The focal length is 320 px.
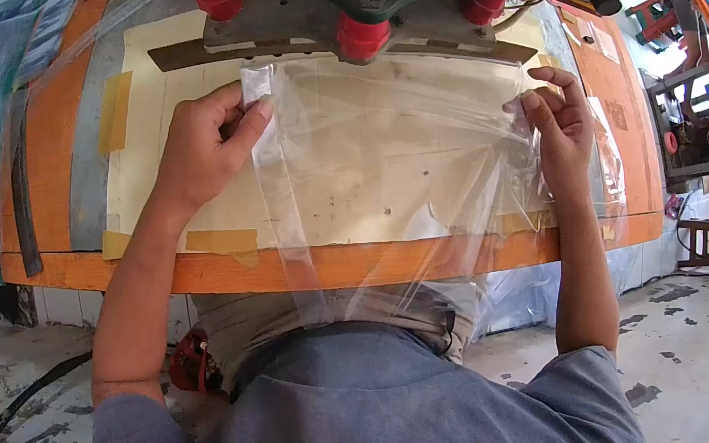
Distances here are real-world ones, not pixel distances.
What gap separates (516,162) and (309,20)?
252mm

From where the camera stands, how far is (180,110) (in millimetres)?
231

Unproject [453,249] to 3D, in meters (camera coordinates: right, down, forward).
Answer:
(0.107, 0.030, 0.332)

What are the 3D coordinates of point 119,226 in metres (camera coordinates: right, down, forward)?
(-0.272, 0.007, 0.297)

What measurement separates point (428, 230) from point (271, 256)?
0.539 feet

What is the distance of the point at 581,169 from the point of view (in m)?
0.278

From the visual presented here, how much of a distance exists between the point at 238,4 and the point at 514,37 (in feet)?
1.190

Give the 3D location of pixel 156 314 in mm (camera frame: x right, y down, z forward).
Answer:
(-199, 95, 267)

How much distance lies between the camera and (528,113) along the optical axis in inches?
10.89

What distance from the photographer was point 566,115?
0.271 meters

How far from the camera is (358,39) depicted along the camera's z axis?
0.667 feet

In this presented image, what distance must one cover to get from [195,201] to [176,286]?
0.398ft

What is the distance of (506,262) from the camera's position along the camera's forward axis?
1.133 ft

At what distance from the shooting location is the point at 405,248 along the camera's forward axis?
32.8 cm

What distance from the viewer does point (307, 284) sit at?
12.62 inches

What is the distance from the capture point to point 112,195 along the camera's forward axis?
296mm

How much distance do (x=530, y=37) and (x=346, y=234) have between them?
0.392 metres

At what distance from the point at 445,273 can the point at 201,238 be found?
0.264 m
